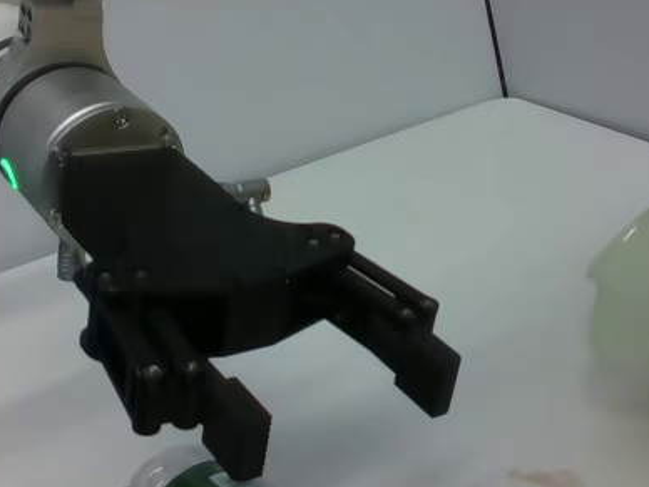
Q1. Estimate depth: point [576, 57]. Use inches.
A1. 31.3 in.

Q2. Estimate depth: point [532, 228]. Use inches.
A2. 25.8 in.

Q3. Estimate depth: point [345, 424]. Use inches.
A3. 19.9 in.

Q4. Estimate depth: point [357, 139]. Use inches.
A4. 35.4 in.

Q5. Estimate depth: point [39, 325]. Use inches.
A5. 27.9 in.

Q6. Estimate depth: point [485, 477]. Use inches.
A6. 17.3 in.

